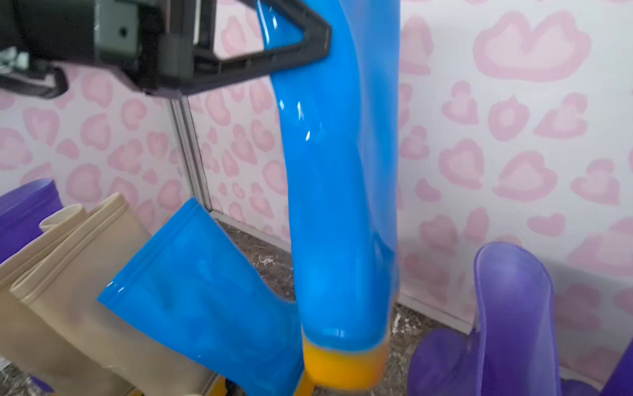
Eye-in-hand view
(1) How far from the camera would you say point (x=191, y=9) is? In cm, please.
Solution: About 14.5 cm
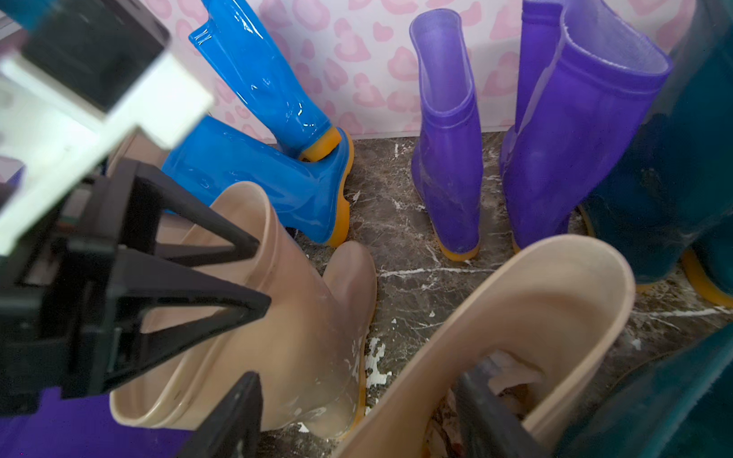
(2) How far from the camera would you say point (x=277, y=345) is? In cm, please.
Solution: About 20.9 cm
